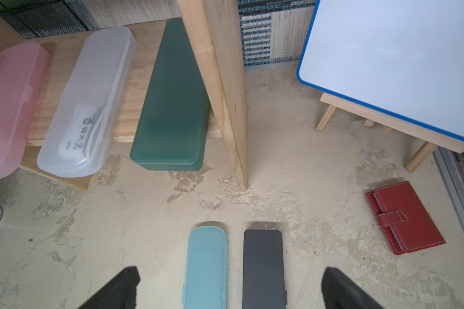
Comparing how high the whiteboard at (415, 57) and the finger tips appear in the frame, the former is higher.
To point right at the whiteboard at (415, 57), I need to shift 10 in right and 4 in up.
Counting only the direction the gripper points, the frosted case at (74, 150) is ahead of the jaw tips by 5 in.
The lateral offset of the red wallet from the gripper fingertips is 12 in right.
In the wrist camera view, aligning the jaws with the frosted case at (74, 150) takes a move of 7 in left and 0 in up.
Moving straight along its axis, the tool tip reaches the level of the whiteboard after 10 in.
